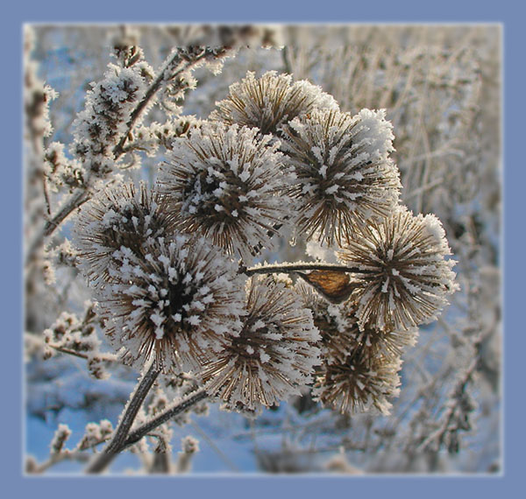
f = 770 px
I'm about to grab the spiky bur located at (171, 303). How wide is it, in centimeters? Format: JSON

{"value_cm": 3.0}

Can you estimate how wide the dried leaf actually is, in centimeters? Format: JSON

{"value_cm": 0.7}

